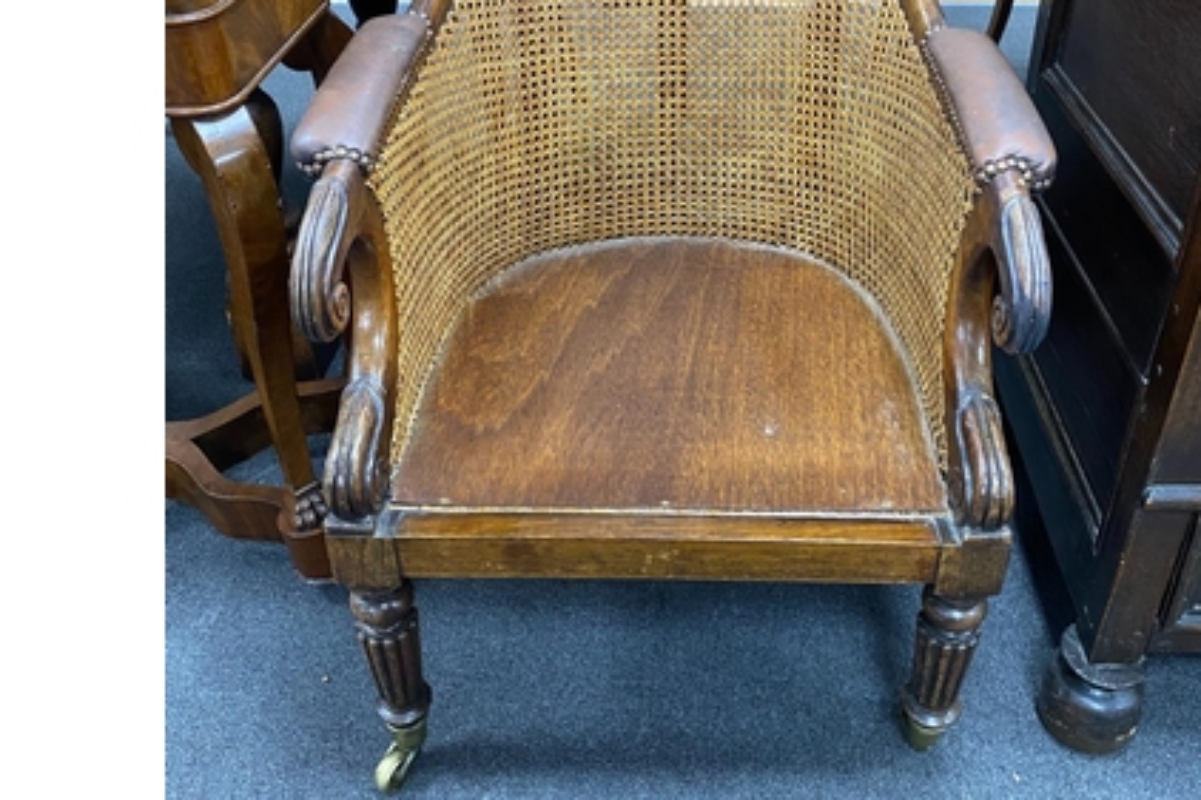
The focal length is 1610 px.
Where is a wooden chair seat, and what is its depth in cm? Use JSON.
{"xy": [673, 422], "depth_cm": 146.1}
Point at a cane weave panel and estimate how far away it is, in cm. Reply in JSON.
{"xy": [673, 61], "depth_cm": 166.1}
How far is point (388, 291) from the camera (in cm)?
139.3
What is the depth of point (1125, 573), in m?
1.53
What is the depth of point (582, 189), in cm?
169.1
